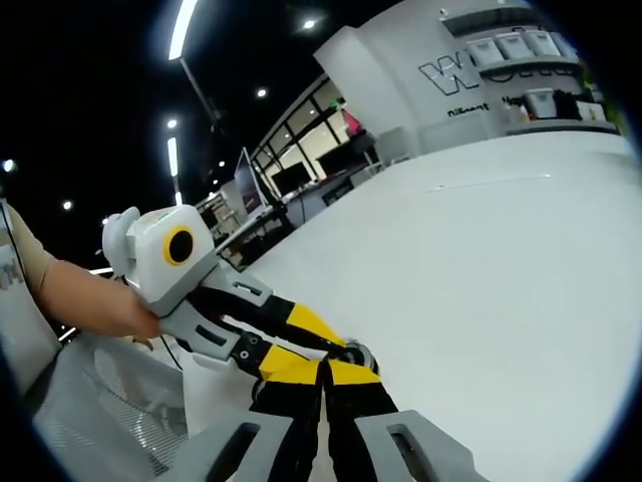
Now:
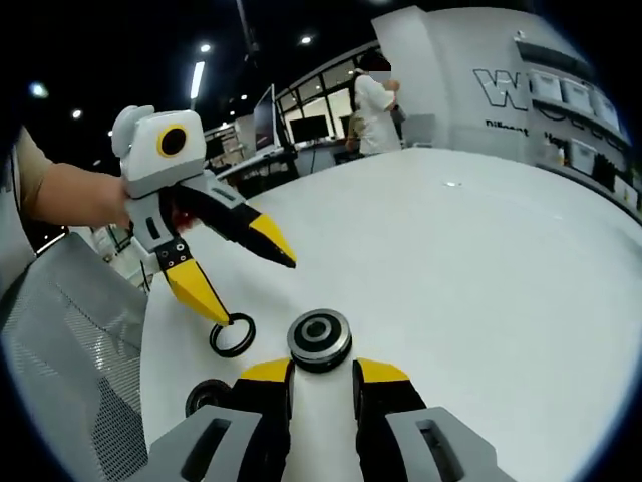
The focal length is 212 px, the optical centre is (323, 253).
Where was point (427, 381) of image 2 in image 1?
[453, 377]
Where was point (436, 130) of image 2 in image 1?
[407, 139]
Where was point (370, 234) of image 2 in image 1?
[371, 265]
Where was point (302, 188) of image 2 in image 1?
[300, 240]
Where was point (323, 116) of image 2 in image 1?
[300, 163]
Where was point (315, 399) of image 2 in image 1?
hidden
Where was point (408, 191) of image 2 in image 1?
[396, 212]
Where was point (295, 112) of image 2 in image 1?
[274, 166]
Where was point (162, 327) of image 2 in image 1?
[203, 397]
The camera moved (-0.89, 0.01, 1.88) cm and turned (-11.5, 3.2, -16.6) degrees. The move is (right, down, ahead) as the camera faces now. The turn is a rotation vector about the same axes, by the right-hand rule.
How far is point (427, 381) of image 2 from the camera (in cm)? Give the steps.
Match in image 1: (453, 377)
Lens distortion: too large to triangulate
Depth ≈ 10.0 cm
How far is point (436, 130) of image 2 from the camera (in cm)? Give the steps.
Match in image 1: (407, 139)
Lens distortion: too large to triangulate
Depth ≈ 164.4 cm
